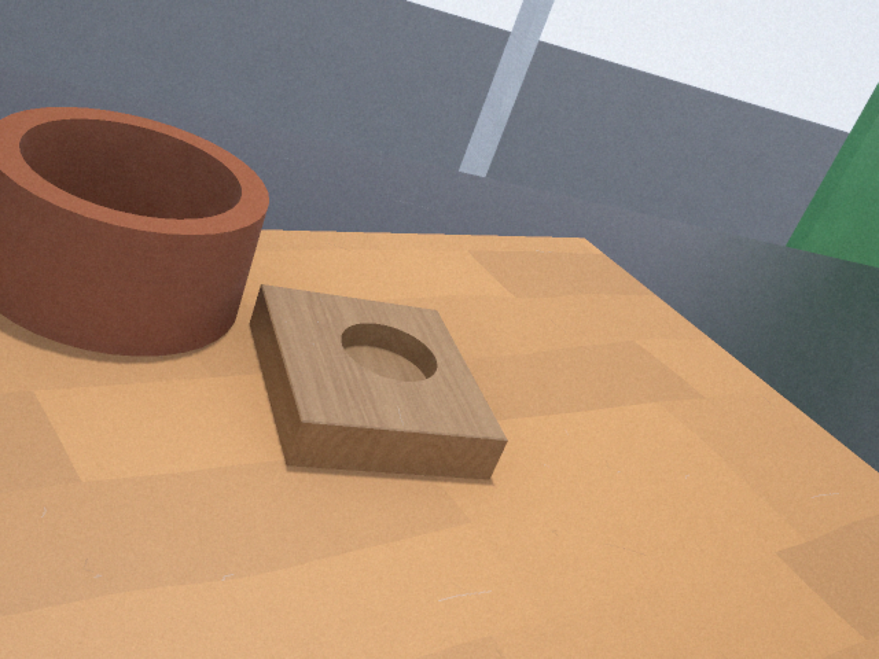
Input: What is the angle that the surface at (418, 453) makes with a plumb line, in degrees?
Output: Around 0 degrees
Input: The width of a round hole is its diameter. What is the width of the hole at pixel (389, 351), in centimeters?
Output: Around 3.7 cm
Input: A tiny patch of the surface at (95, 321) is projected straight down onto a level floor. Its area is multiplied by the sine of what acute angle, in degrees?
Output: Around 0 degrees
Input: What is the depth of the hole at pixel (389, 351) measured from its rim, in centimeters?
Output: Around 1.0 cm
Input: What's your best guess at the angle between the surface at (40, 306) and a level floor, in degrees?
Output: Around 90 degrees
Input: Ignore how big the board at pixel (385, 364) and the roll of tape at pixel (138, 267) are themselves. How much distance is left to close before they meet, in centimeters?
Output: Around 0.5 cm
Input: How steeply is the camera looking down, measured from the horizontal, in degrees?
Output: Around 27 degrees
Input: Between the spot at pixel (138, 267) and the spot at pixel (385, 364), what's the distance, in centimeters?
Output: Around 9.9 cm
